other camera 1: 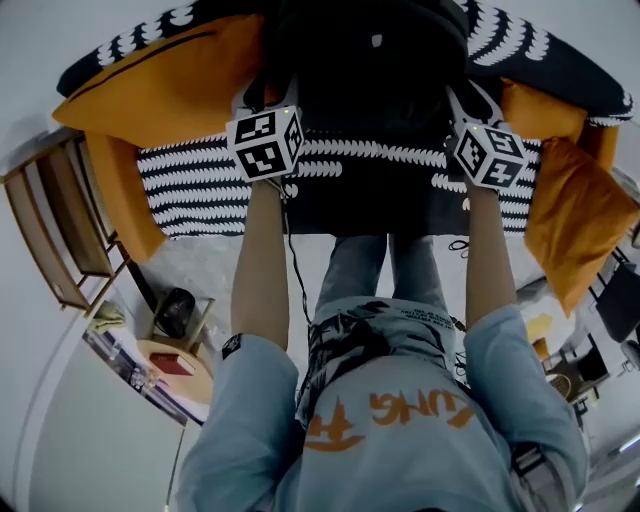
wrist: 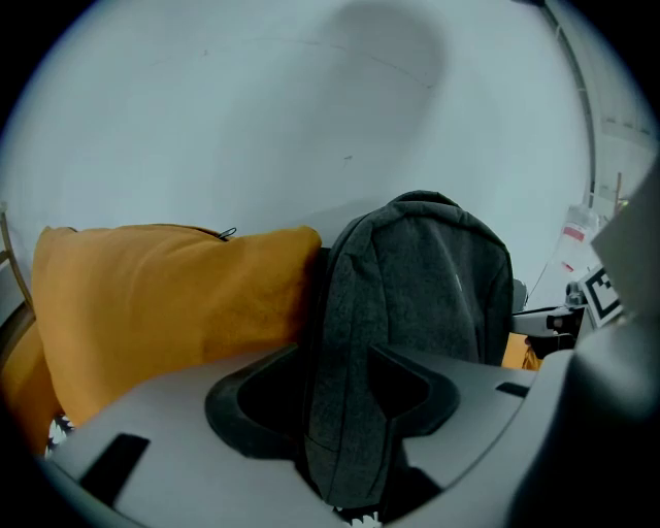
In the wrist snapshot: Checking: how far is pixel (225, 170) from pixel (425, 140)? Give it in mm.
Roughly 340mm.

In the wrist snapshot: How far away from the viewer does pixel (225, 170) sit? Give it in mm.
Roughly 189mm.

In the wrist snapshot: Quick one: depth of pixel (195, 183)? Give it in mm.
Roughly 185mm.

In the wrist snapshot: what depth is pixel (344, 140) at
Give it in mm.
Roughly 200mm.

